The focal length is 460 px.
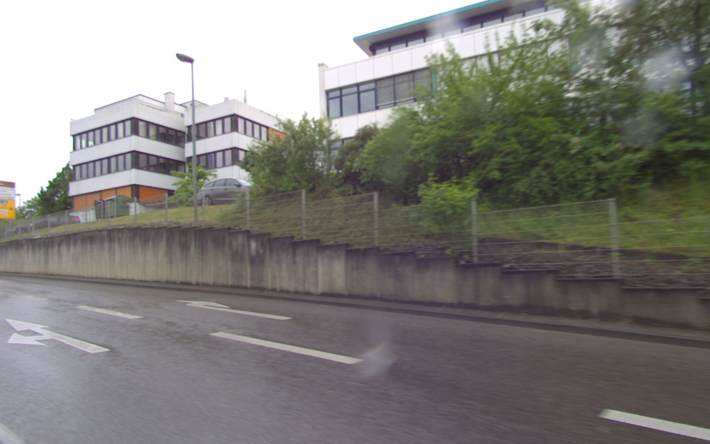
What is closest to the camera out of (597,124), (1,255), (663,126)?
(663,126)

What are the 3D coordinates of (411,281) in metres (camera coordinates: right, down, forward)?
(1.22, 1.25, 9.97)

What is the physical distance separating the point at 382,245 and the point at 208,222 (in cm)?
751

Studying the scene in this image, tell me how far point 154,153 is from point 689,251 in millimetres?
47054

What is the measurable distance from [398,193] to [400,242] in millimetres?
2787

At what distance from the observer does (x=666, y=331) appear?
670cm

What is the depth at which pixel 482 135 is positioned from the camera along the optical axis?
520 inches

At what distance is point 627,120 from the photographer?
1092cm

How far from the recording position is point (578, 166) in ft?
34.0

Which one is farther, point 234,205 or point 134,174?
point 134,174

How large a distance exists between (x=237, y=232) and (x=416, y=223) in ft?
18.6

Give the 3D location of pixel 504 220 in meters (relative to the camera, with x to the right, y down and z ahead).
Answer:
(3.41, -0.03, 10.58)

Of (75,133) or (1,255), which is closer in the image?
(1,255)

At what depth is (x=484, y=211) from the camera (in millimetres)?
9082

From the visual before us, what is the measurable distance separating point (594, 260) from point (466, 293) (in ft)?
7.72

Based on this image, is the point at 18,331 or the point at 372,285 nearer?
the point at 18,331

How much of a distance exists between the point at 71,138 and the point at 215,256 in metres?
44.6

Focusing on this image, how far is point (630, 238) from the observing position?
8.71 meters

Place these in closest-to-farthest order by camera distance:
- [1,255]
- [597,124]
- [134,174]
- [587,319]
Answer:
1. [587,319]
2. [597,124]
3. [1,255]
4. [134,174]

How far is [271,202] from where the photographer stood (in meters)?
16.6

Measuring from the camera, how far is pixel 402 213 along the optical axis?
41.1 feet

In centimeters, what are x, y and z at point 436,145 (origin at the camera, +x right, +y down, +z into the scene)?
(217, -198, 1246)

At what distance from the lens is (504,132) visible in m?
11.5
